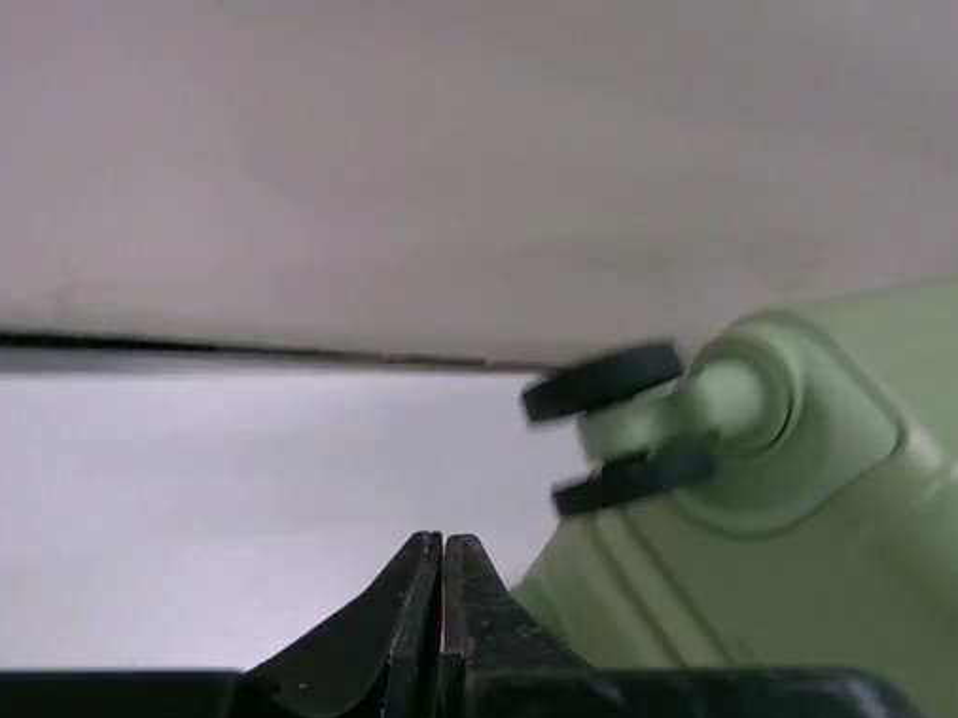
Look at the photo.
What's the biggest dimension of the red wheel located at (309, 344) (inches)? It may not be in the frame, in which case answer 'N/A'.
N/A

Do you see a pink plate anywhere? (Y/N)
N

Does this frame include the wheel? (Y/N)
Y

